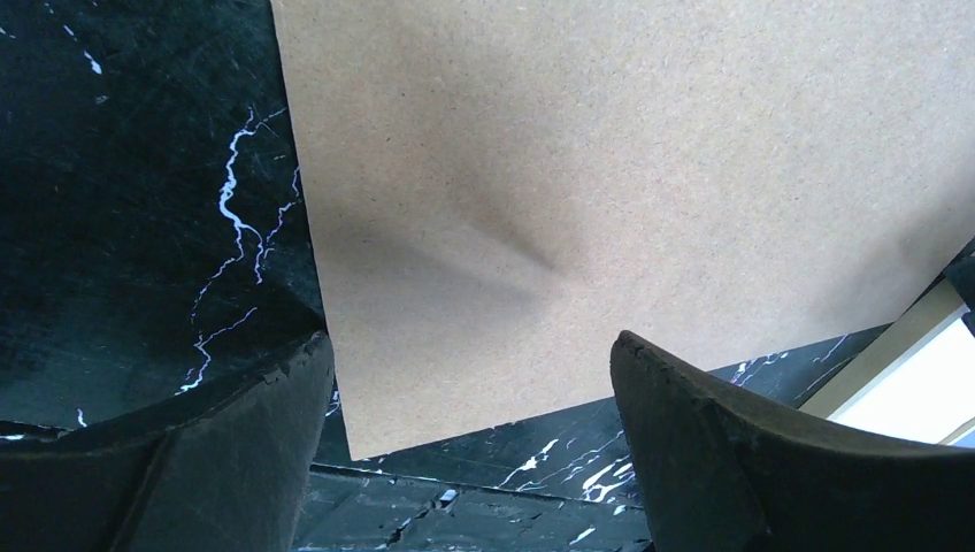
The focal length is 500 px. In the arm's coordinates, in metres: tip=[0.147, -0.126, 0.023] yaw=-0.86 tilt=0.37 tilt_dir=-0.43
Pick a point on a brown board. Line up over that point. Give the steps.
Brown board: pixel (665, 169)
Where the gripper would land: (457, 311)
Gap right in the picture: about 0.064 m
Gap up in the picture: about 0.040 m
Picture right, in the arm's axes = (cos(yaw), sin(yaw)) = (cos(-0.86), sin(-0.86)) = (0.652, -0.758)
Picture up, in the arm's axes = (-sin(yaw), cos(yaw)) = (0.758, 0.652)
Move = gap right * picture right + gap up * picture up = 0.064 * (0.652, -0.758) + 0.040 * (0.758, 0.652) = (0.072, -0.022) m
Target = tip + move = (0.147, -0.126) + (0.072, -0.022) = (0.219, -0.148) m
Length of the move = sqrt(0.072^2 + (-0.022)^2) = 0.075 m
Lined up to begin with (within 0.02 m)? 0.075 >= 0.02, so no
